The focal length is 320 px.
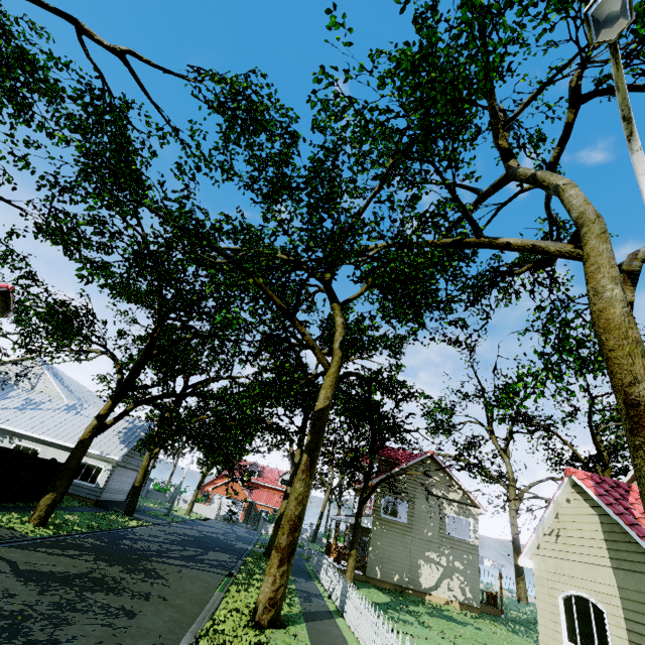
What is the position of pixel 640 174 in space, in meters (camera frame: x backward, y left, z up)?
(-4.55, -4.48, 2.08)

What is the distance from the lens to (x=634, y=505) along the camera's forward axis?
1114cm

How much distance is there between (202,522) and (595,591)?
34351 mm

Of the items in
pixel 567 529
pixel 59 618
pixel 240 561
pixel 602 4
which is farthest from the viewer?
pixel 240 561

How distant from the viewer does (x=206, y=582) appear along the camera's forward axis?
12.2m

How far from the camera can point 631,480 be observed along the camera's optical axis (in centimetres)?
1522

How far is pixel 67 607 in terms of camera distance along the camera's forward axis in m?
7.15

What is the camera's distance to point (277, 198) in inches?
591

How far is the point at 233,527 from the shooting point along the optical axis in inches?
1516

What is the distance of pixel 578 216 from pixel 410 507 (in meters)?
22.2

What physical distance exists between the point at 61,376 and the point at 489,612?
42.7m

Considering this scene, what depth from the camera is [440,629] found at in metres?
14.3

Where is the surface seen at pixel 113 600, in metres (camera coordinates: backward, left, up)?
(-8.22, 5.33, -7.08)

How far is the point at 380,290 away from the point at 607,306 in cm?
884

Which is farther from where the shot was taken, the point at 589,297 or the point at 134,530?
the point at 134,530

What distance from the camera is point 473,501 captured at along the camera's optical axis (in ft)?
82.5

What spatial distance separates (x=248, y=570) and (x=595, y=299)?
61.2ft

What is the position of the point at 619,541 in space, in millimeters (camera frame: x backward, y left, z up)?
(-10430, -9599, -7089)

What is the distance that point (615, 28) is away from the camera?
3.83m

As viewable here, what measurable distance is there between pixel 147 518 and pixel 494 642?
23.6 metres

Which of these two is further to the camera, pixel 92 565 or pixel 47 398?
pixel 47 398

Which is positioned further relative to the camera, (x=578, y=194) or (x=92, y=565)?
(x=578, y=194)

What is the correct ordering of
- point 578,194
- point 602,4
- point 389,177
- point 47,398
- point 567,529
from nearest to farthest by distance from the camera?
point 602,4 < point 578,194 < point 567,529 < point 389,177 < point 47,398
